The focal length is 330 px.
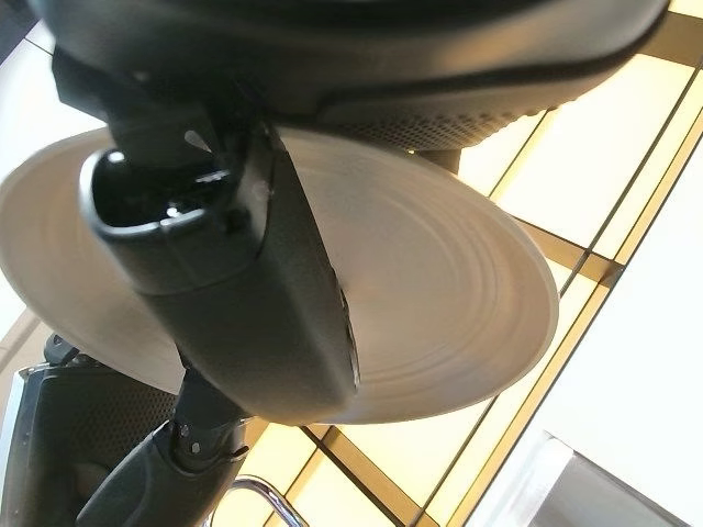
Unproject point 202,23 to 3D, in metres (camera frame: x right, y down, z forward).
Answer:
(-0.019, -0.032, 0.042)

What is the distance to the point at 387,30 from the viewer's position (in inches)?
1.69

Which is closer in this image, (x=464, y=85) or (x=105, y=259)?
(x=464, y=85)

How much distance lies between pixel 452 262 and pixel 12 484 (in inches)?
9.38

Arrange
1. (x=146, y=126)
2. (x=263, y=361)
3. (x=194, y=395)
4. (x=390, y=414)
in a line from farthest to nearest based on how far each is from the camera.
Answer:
(x=390, y=414)
(x=194, y=395)
(x=263, y=361)
(x=146, y=126)

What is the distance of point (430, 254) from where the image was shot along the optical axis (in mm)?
128

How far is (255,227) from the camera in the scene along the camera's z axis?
56mm

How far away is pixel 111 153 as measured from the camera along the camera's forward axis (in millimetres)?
66

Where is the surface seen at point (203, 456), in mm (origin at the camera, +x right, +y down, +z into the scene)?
(-60, 74, 136)

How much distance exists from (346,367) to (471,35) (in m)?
0.072

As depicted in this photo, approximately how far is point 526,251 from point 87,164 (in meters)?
0.117

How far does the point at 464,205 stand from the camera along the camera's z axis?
0.313 feet

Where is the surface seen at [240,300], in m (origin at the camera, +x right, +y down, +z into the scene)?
(-0.022, 0.005, 0.065)

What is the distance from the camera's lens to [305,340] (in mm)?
75

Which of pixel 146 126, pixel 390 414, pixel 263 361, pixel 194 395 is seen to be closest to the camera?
pixel 146 126

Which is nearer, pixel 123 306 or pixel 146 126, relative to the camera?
pixel 146 126

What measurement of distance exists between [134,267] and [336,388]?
2.04 inches

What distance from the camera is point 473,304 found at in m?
0.143

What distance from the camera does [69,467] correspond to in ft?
0.571

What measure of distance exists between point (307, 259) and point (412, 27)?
0.140ft

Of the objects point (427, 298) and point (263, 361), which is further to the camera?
point (427, 298)

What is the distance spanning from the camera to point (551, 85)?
55 millimetres

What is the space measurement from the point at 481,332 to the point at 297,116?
12.6 centimetres
